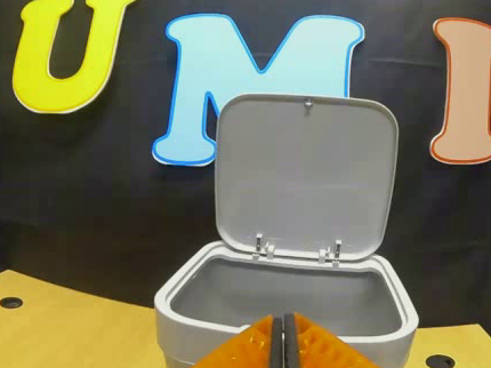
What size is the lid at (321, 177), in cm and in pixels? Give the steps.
Physical span ≈ 18.7 cm
Edges: (215, 171), (393, 182)
Span in pixels = √((393 - 215)² + (182 - 171)²) = 178 px
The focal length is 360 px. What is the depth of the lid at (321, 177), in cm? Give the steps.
Distance = focal length × physical span / span in pixels = 360 × 18.7 / 178 = 37.8 cm
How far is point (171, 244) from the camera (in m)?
0.621
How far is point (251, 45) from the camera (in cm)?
57.1
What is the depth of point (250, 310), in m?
0.402
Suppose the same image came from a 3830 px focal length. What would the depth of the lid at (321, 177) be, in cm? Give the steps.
Distance = focal length × physical span / span in pixels = 3830 × 18.7 / 178 = 402.4 cm
